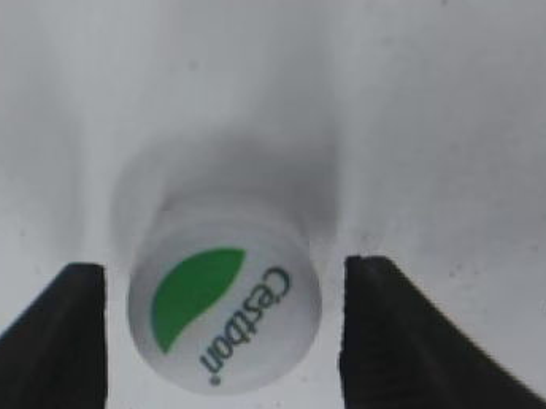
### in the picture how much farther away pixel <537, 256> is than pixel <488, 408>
1.9 inches

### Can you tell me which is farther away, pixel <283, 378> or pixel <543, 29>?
Pixel <283, 378>

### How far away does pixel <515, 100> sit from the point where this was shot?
4.6 inches

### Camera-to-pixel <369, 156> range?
4.7 inches

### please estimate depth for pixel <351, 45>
4.4 inches

